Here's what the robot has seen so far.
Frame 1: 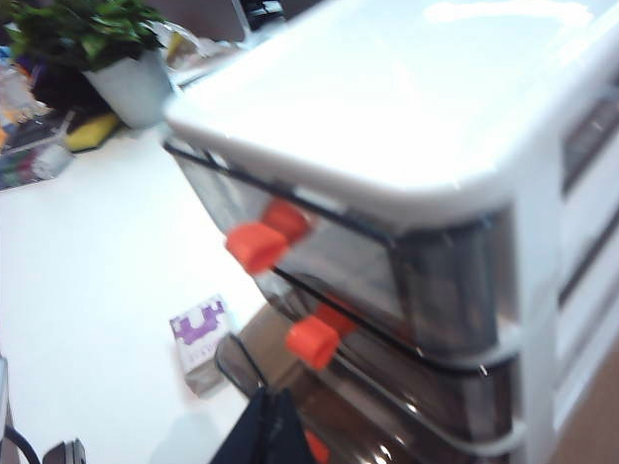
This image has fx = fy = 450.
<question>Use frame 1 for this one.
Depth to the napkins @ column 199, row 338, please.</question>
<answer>Around 0.381m</answer>
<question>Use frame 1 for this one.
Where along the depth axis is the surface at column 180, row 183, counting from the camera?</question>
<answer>Around 0.691m</answer>
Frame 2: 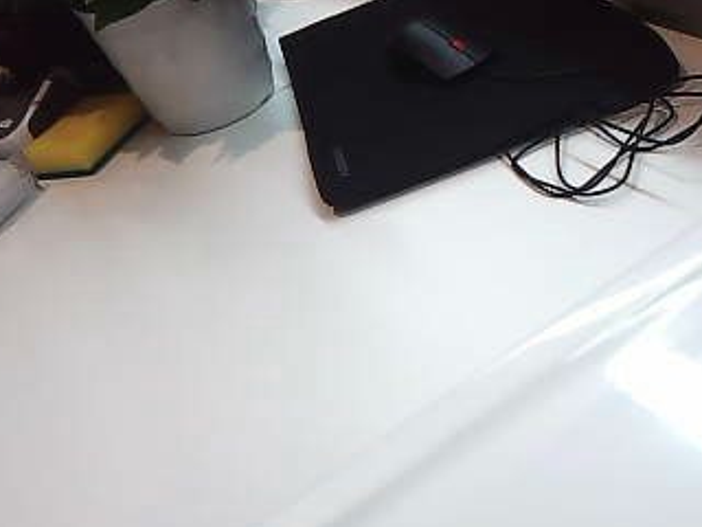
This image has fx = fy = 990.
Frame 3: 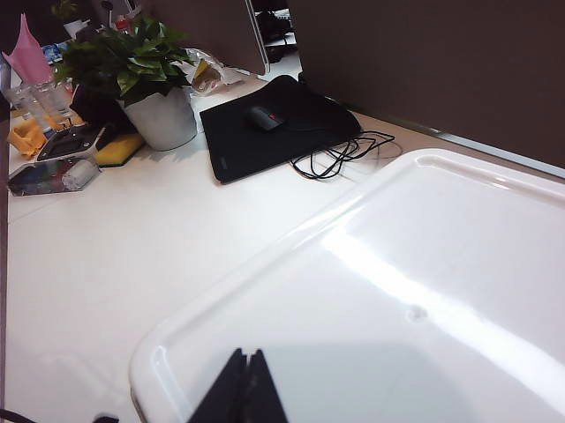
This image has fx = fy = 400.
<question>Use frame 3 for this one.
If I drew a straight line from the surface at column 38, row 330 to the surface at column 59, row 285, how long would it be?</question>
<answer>Around 0.083m</answer>
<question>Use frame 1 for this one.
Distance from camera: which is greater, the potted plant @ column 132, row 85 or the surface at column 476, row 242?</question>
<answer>The potted plant @ column 132, row 85</answer>
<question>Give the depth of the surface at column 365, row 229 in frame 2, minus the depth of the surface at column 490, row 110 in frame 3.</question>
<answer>0.160m</answer>
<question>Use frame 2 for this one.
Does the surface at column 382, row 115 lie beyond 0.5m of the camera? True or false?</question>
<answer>True</answer>
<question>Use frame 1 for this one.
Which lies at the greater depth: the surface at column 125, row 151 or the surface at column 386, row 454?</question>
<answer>The surface at column 125, row 151</answer>
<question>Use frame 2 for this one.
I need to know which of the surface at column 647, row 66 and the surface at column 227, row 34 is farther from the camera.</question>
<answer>The surface at column 227, row 34</answer>
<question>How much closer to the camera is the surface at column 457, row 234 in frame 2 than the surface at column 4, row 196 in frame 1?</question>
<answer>0.219m</answer>
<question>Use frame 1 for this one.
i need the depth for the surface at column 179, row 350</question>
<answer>Around 0.380m</answer>
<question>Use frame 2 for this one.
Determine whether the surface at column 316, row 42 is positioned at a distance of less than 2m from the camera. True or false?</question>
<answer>True</answer>
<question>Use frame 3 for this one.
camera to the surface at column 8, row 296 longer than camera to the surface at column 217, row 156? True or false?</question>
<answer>False</answer>
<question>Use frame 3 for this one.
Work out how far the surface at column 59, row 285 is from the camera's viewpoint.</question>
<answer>Around 0.613m</answer>
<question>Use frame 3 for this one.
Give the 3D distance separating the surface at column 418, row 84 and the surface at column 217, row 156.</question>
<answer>Around 0.384m</answer>
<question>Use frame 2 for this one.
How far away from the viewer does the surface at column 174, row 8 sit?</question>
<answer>Around 0.851m</answer>
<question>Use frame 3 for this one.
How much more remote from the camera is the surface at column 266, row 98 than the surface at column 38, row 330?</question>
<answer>Around 0.384m</answer>
